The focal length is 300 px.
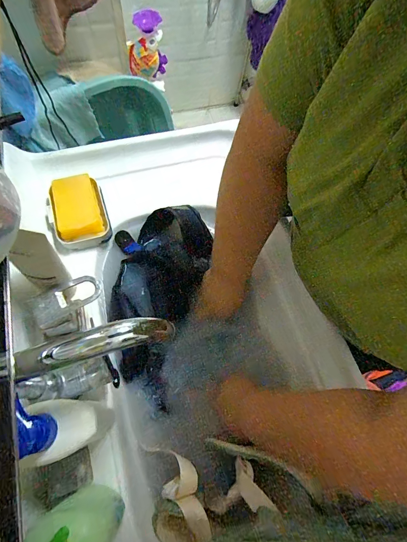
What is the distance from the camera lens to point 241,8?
1.339m

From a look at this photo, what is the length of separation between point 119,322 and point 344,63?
11.86 inches

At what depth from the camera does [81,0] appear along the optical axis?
55.5 cm

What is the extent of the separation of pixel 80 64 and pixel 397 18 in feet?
2.332

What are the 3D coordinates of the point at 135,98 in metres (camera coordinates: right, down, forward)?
(-0.160, -0.397, 0.671)

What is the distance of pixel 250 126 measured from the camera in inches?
13.84

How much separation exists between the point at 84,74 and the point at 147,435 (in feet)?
2.381

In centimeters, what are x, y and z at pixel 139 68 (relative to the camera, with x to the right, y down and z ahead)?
(-19.0, -59.3, 85.3)

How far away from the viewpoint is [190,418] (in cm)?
45.8

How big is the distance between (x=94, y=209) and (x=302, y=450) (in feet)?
1.558

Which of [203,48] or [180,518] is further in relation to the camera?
[203,48]

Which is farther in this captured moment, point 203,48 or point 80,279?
point 203,48

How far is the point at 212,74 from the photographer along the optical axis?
4.982 feet

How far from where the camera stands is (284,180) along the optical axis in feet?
1.266

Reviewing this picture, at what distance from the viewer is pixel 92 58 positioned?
714 millimetres

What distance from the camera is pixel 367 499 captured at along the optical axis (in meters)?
0.337

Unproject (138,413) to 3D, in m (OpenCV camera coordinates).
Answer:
(-0.103, 0.222, 0.458)

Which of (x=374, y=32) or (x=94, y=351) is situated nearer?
(x=94, y=351)

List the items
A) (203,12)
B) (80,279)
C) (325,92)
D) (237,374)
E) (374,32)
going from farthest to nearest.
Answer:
(203,12)
(237,374)
(80,279)
(325,92)
(374,32)

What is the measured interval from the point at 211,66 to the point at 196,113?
0.780 ft

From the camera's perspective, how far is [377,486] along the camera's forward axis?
34.3cm

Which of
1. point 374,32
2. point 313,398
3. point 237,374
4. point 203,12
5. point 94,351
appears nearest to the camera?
point 94,351

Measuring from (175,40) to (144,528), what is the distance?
168.8 cm
